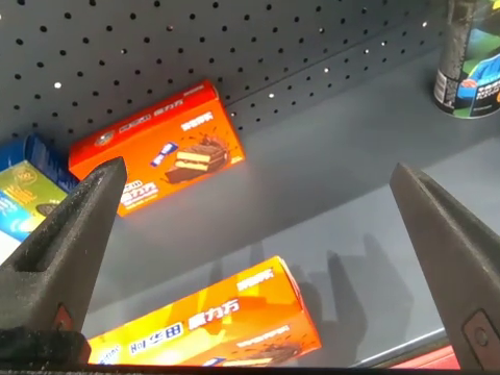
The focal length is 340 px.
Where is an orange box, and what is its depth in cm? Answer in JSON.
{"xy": [176, 144], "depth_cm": 38.7}
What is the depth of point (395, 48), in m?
0.420
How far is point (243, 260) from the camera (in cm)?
34.5
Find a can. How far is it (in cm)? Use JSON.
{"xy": [492, 24], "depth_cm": 28.0}
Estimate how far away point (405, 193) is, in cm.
11.0
